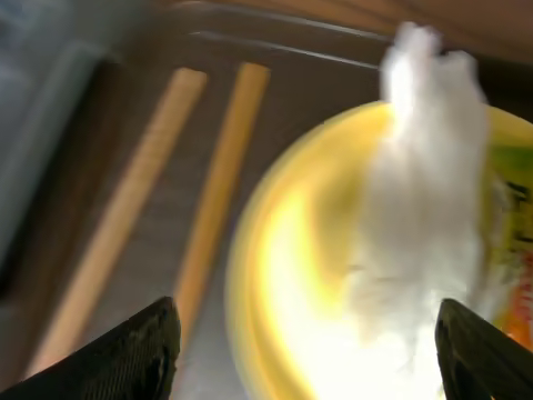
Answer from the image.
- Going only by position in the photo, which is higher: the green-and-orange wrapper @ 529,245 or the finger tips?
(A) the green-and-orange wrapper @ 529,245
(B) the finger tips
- A
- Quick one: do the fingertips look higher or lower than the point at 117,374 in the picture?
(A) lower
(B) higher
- B
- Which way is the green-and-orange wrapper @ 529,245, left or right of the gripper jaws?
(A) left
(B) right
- B
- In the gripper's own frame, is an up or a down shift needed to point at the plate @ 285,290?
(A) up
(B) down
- B
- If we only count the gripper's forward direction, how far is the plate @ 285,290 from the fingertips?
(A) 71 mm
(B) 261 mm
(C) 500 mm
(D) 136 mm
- A
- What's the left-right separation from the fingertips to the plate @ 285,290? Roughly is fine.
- 9 mm to the left
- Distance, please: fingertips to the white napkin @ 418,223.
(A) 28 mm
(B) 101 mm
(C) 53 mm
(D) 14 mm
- B
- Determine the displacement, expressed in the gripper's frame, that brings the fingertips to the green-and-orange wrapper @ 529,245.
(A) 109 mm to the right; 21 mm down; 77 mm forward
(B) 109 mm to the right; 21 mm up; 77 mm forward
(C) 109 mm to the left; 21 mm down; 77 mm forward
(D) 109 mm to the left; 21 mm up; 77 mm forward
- A
